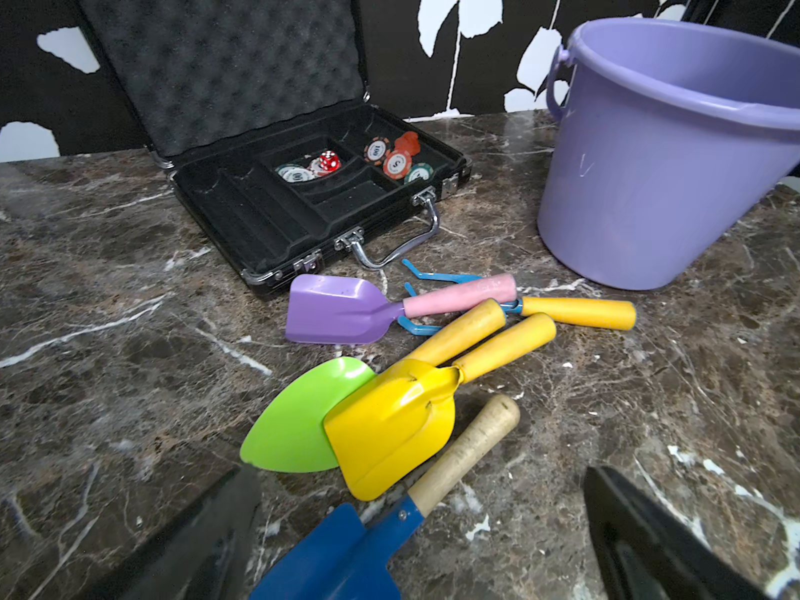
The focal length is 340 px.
What horizontal-and-vertical displacement aligns the gripper with the blue spade located at (343,560)? Roughly is fine. To point right at the blue spade located at (343,560), I need to shift 4 centimetres left and 13 centimetres down.
What is the fingertip distance to the purple spade located at (332,312)? Roughly is fine. From the end effector fingertips to the purple spade located at (332,312) it is 22 centimetres.
Checking alignment with the yellow spade located at (394,420): does the arm go left or right? To center on the yellow spade located at (394,420), the arm must translate left.
Checking alignment with the open black case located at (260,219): does the arm go left or right? From the hand's current position, the open black case is to the left.
Do we move right or left to line up with the green spade located at (296,416)? With the gripper as reference, the green spade located at (296,416) sits to the left.
How far does the camera sit from the blue rake? Roughly is fine. The distance from the camera to the blue rake comes out to 34 centimetres.
Say whether the red die is left of the gripper. Yes or no? yes
am I lined up on the blue rake to within 2.2 centimetres
Yes or no? no
